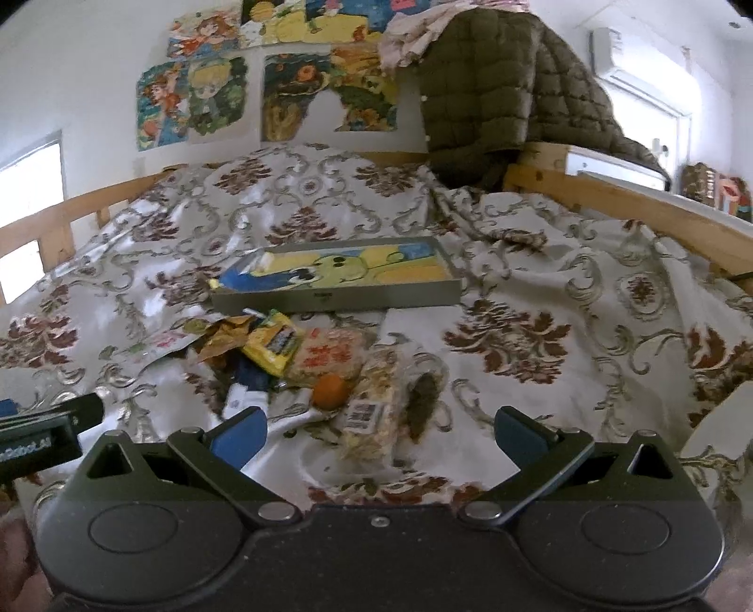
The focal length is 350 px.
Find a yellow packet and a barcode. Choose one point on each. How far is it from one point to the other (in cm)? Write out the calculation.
Yellow packet: at (273, 342), depth ~ 37.2 cm
Barcode: at (362, 417), depth ~ 26.4 cm
Gap across the image ~ 11.5 cm
Depth gap = 37.2 - 26.4 = 10.8 cm
Straight-line distance = sqrt(gap across the image**2 + depth gap**2) = sqrt(11.5**2 + 10.8**2) = 15.8 cm
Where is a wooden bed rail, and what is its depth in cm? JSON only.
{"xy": [579, 196], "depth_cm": 58.3}
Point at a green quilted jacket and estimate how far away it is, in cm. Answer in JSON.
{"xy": [503, 84], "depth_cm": 72.1}
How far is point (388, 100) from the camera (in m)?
1.18
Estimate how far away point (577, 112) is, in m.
0.76
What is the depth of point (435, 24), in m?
0.80
